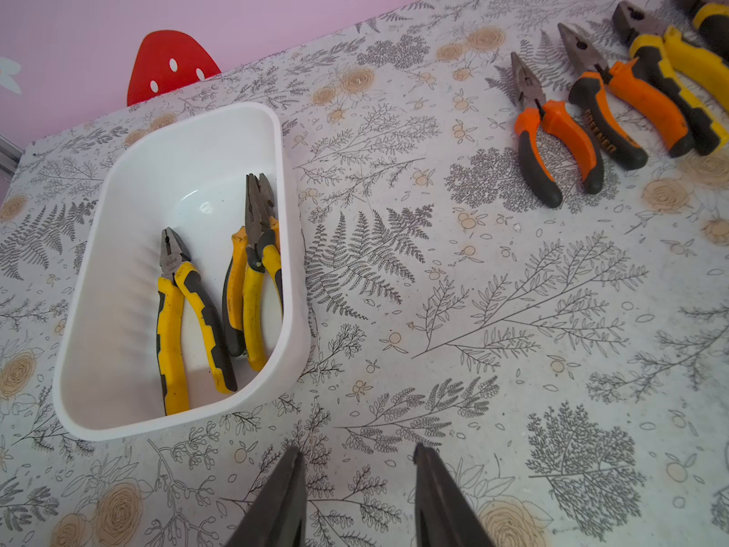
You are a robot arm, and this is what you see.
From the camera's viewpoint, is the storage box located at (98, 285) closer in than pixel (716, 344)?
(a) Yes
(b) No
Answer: b
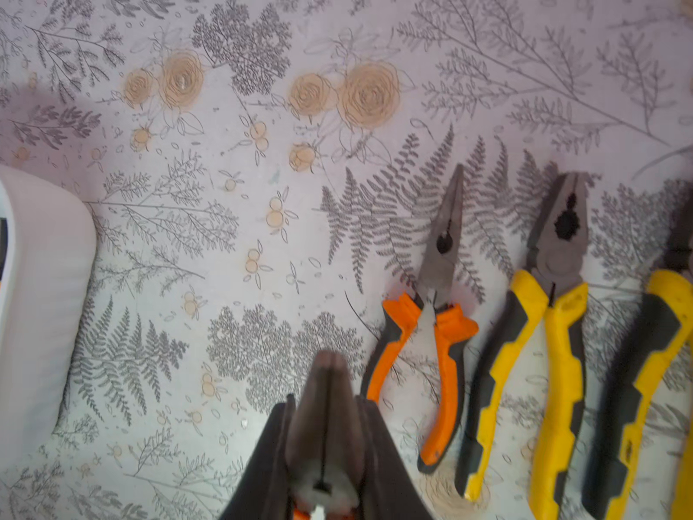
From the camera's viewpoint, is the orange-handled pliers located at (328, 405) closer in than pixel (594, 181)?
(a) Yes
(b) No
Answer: a
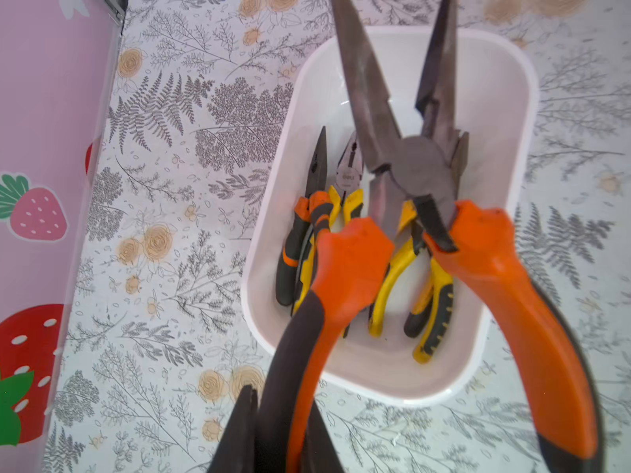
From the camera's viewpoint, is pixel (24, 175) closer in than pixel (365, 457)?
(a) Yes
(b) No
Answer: b
